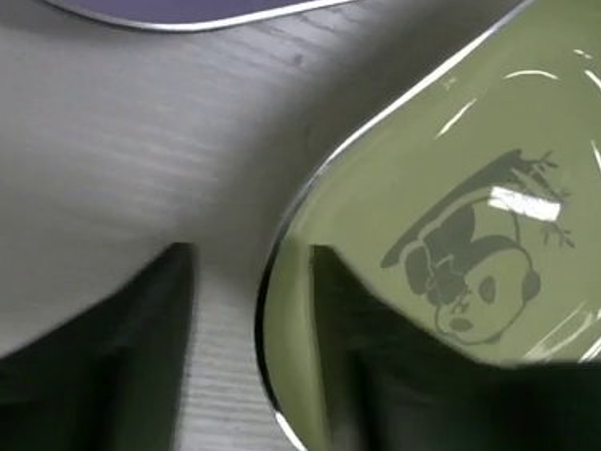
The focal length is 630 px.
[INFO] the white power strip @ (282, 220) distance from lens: Not in the image.
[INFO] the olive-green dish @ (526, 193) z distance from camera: 17.3 centimetres.
